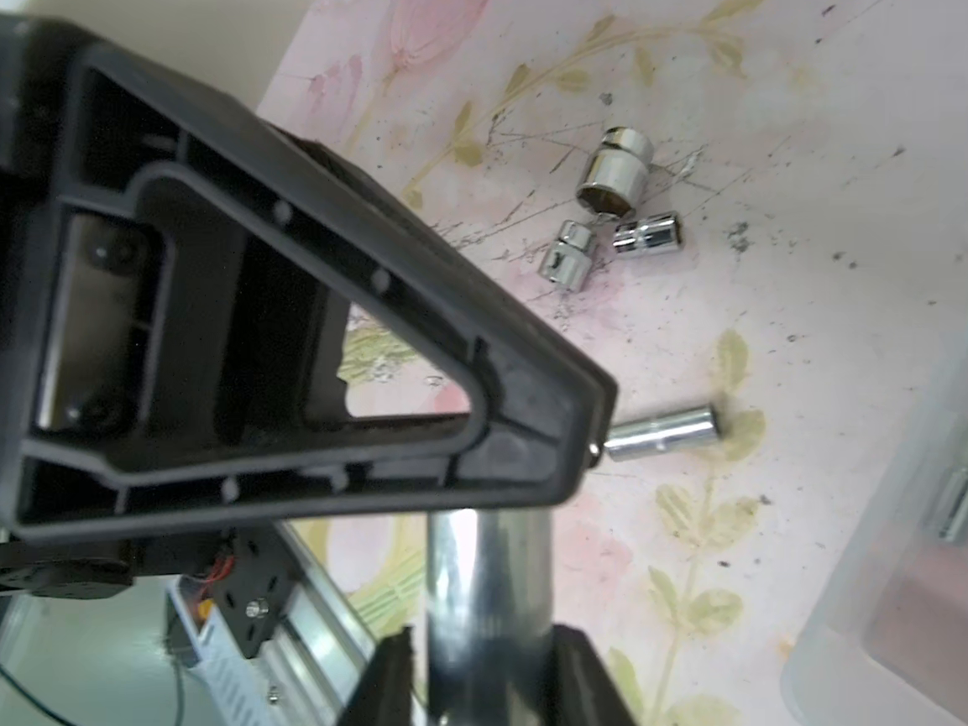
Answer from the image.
- the storage box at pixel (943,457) left or right of hand: right
- the long chrome socket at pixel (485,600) in-plane fingertip correction (inches; count left and up as positive): [+0.0, +0.8]
- forward gap from the gripper tips along the approach axis to the storage box (inches): 3.7
- depth to the long chrome socket (inches): 3.2
